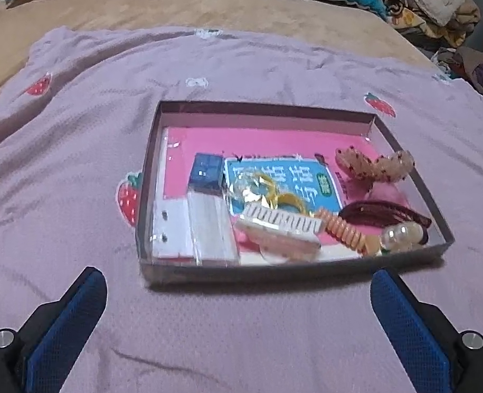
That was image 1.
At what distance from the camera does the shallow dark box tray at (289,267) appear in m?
0.248

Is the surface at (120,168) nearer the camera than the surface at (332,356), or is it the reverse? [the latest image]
surface at (332,356)

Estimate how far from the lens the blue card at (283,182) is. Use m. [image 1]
0.355

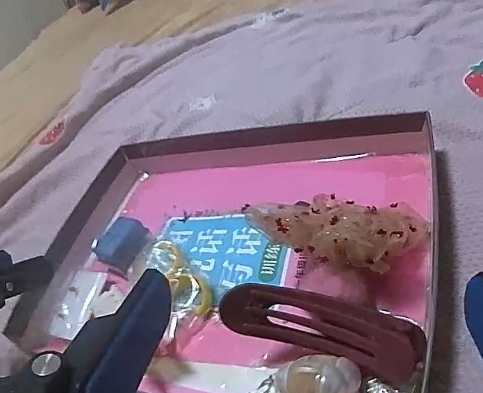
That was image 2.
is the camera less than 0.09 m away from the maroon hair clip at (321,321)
no

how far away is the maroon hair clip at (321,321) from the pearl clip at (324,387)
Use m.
0.043

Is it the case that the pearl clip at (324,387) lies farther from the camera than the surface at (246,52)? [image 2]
no

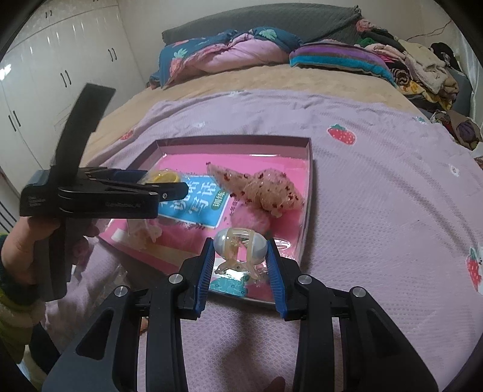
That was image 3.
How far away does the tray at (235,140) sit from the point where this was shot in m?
0.298

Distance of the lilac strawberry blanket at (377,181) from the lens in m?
0.207

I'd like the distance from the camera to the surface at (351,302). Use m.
0.057

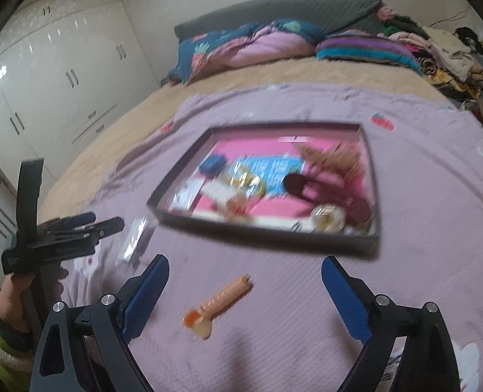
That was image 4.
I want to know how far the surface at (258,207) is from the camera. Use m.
0.265

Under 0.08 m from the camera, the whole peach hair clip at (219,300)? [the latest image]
no

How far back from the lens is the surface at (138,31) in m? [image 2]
0.936

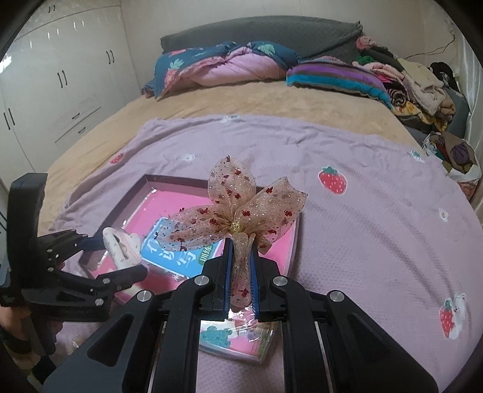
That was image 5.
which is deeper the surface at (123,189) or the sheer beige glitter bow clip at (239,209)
surface at (123,189)

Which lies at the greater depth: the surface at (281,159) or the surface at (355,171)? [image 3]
surface at (281,159)

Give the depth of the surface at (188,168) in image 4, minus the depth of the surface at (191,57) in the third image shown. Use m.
-0.539

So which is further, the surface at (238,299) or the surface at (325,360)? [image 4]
surface at (238,299)

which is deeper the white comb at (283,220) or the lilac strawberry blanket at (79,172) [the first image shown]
lilac strawberry blanket

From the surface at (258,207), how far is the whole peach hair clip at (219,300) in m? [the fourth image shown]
0.132

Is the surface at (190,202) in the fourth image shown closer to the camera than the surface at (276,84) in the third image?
yes

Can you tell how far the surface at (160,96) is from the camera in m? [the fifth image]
1.072

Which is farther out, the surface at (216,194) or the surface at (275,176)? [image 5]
surface at (275,176)

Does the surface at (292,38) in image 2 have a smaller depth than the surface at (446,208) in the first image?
no

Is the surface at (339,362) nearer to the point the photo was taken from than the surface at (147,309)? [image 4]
no

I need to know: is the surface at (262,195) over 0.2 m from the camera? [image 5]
no

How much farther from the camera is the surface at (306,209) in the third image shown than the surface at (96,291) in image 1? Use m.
0.077

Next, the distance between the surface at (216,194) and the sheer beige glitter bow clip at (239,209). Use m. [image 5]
0.024

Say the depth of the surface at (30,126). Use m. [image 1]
0.345

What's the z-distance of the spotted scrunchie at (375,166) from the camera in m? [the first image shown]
0.332

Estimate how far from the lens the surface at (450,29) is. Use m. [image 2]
0.422

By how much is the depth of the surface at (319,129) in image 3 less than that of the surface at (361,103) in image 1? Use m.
0.188

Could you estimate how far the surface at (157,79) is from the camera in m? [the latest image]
1.029

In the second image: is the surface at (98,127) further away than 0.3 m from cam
yes

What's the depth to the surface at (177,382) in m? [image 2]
0.256

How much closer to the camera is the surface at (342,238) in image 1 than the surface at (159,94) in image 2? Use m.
0.237

